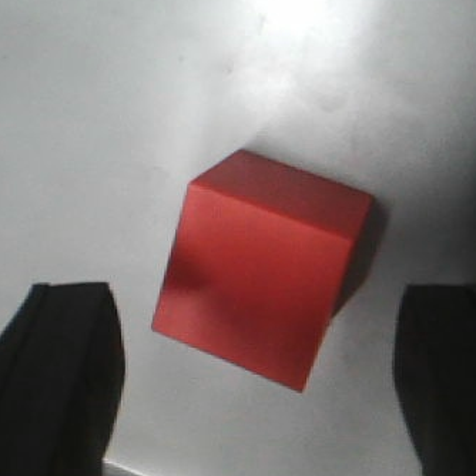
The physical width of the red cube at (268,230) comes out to 3.5 cm.
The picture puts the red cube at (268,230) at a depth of 14.1 cm.
